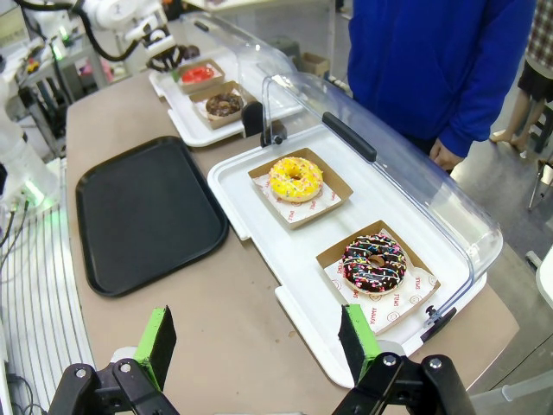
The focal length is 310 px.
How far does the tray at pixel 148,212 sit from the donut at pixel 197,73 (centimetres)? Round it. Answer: 47 centimetres.
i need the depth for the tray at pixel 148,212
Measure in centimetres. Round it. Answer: 55 centimetres.
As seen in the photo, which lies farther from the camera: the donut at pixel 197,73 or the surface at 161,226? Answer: The donut at pixel 197,73.
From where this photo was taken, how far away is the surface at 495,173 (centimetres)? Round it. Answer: 172 centimetres.
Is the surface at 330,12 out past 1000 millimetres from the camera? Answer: Yes.
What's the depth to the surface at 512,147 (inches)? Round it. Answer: 74 inches.
